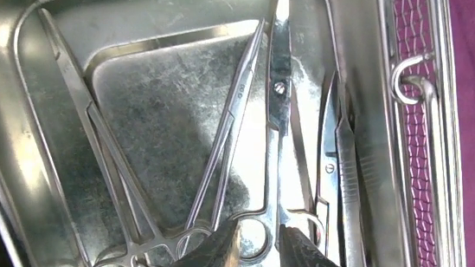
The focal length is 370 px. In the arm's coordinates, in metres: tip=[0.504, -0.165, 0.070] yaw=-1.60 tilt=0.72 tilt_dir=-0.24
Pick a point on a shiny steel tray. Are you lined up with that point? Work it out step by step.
Shiny steel tray: at (157, 31)
Where the gripper would land if lowered straight down: (240, 206)
Gap right in the image ~ -0.040 m
Gap up in the image ~ 0.087 m
Image right, in the arm's axes = (cos(yaw), sin(yaw)) = (cos(-1.60), sin(-1.60)) = (-0.029, -1.000)
Image up, in the arm's axes = (-sin(yaw), cos(yaw)) = (1.000, -0.029)
Move = gap right * image right + gap up * image up = -0.040 * (-0.029, -1.000) + 0.087 * (1.000, -0.029) = (0.088, 0.037) m
New position = tip + move = (0.504, -0.165) + (0.088, 0.037) = (0.592, -0.128) m
Length of the move = sqrt(0.088**2 + 0.037**2) = 0.095 m
Lined up (within 0.02 m)? 0.095 >= 0.02, so no
